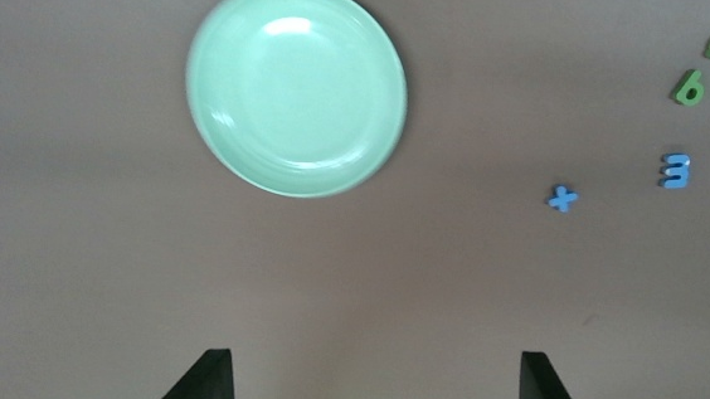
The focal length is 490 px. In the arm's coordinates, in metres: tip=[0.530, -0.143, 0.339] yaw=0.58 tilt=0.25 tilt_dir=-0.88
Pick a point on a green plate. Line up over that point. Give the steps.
Green plate: pixel (296, 89)
Going straight down, the gripper lands at: (386, 148)
Offset right in the picture: about -0.086 m
Offset up in the picture: about 0.054 m
Picture right, in the arm's axes = (cos(yaw), sin(yaw)) = (cos(0.58), sin(0.58)) = (0.836, 0.548)
Picture up, in the arm's axes = (-sin(yaw), cos(yaw)) = (-0.548, 0.836)
Move = offset right * picture right + offset up * picture up = -0.086 * (0.836, 0.548) + 0.054 * (-0.548, 0.836) = (-0.101, -0.002) m
New position = tip + move = (0.530, -0.143) + (-0.101, -0.002) = (0.429, -0.145) m
Length of the move = sqrt((-0.101)^2 + (-0.002)^2) = 0.101 m
Lined up before the move (within 0.02 m)? 0.101 >= 0.02, so no
